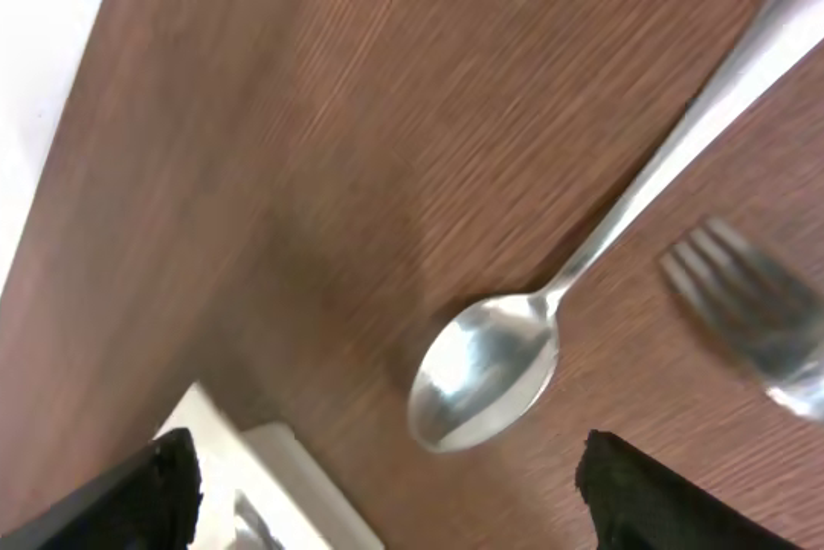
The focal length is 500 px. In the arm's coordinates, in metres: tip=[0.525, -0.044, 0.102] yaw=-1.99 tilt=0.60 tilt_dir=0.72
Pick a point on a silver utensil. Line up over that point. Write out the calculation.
Silver utensil: at (811, 352)
Where the gripper would land: (527, 333)
Gap right in the picture ≈ 0.078 m
Gap up in the picture ≈ 0.003 m
Picture right, in the arm's axes = (cos(yaw), sin(yaw)) = (cos(-1.99), sin(-1.99)) = (-0.407, -0.913)
Picture up, in the arm's axes = (-sin(yaw), cos(yaw)) = (0.913, -0.407)
Move = gap right × picture right + gap up × picture up = 0.078 × (-0.407, -0.913) + 0.003 × (0.913, -0.407) = (-0.029, -0.072) m
New position = tip + move = (0.525, -0.044) + (-0.029, -0.072) = (0.496, -0.116) m
Length of the move = √((-0.029)² + (-0.072)²) = 0.078 m
Lined up before moving (within 0.02 m)? 0.078 ≥ 0.02, so no
